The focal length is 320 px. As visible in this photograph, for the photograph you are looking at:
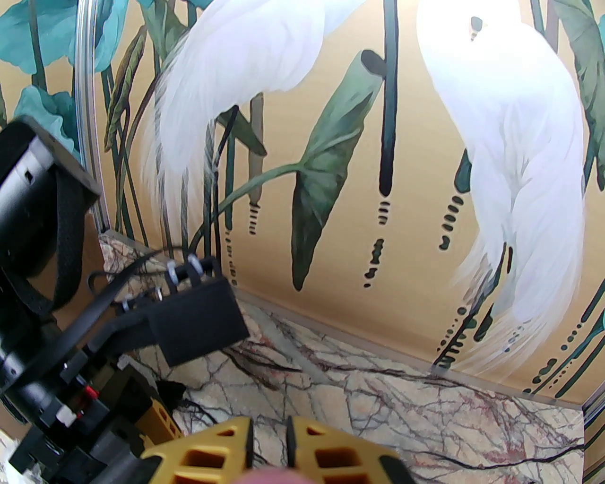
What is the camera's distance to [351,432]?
1.073ft

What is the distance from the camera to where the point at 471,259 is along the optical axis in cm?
34.1

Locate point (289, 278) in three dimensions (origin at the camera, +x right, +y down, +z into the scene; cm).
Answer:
(2.6, 5.3, 50.1)

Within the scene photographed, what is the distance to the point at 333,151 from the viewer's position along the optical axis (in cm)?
37.5

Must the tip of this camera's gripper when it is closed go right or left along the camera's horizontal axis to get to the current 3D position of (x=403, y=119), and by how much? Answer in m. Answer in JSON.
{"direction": "right", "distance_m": 0.146}

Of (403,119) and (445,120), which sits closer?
(445,120)

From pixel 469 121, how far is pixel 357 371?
35.5 centimetres

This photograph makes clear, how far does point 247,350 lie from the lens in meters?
0.435

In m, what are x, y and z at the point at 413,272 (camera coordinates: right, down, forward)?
(0.188, 0.037, 0.392)

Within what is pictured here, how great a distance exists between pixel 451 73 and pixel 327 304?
0.374m

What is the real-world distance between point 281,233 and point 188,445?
412 mm

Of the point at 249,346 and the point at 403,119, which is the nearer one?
the point at 403,119

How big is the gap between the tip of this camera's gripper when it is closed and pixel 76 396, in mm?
90

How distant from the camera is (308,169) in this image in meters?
0.403

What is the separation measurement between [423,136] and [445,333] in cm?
28.1

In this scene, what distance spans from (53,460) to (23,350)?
5.3 centimetres

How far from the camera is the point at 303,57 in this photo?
1.097 feet

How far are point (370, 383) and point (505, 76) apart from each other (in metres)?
0.424

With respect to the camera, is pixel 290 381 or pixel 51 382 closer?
pixel 51 382

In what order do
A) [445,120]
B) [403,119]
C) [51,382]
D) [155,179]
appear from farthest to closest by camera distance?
[155,179] > [403,119] > [445,120] > [51,382]

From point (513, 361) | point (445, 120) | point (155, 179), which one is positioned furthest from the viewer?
point (155, 179)

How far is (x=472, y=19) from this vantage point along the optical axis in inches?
8.37

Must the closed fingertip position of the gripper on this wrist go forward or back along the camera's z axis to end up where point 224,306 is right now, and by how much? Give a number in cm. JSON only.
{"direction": "forward", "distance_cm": 4.5}

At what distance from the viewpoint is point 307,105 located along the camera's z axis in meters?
0.363

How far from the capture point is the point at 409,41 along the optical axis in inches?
10.48

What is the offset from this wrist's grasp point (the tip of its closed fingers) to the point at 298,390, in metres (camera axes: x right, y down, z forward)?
(0.033, 0.140, 0.292)

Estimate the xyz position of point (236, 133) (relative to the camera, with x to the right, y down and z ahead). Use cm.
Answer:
(-5.0, -15.8, 43.0)
